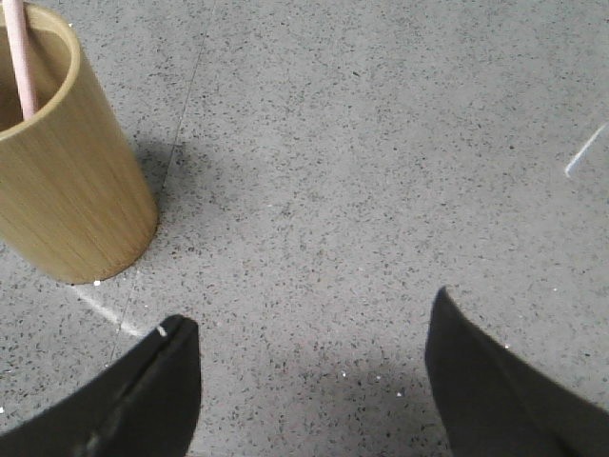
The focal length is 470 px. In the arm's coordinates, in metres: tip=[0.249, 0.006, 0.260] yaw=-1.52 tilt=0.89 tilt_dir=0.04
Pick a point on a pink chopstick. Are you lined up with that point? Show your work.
Pink chopstick: at (20, 59)
Where the gripper would land, going straight down: (309, 424)
Offset right in the image: about -0.125 m
Offset up in the image: about 0.136 m
Image right, in the arm's axes = (cos(yaw), sin(yaw)) = (cos(-1.52), sin(-1.52)) = (0.051, -0.999)
Image up, in the arm's axes = (-sin(yaw), cos(yaw)) = (0.999, 0.051)
Move = offset right * image right + offset up * image up = -0.125 * (0.051, -0.999) + 0.136 * (0.999, 0.051) = (0.129, 0.132) m
Target = tip + move = (0.249, 0.006) + (0.129, 0.132) = (0.378, 0.138) m
Length of the move = sqrt(0.129^2 + 0.132^2) = 0.185 m
Lined up (within 0.02 m)? 0.185 >= 0.02, so no
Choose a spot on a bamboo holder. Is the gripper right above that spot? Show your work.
Bamboo holder: at (67, 170)
Where the gripper would land, going straight down: (309, 424)
Offset right in the image: about -0.101 m
Offset up in the image: about 0.086 m
Image right, in the arm's axes = (cos(yaw), sin(yaw)) = (cos(-1.52), sin(-1.52)) = (0.051, -0.999)
Image up, in the arm's axes = (-sin(yaw), cos(yaw)) = (0.999, 0.051)
Move = offset right * image right + offset up * image up = -0.101 * (0.051, -0.999) + 0.086 * (0.999, 0.051) = (0.081, 0.105) m
Target = tip + move = (0.249, 0.006) + (0.081, 0.105) = (0.330, 0.111) m
Length of the move = sqrt(0.081^2 + 0.105^2) = 0.133 m
Lined up (within 0.02 m)? 0.133 >= 0.02, so no
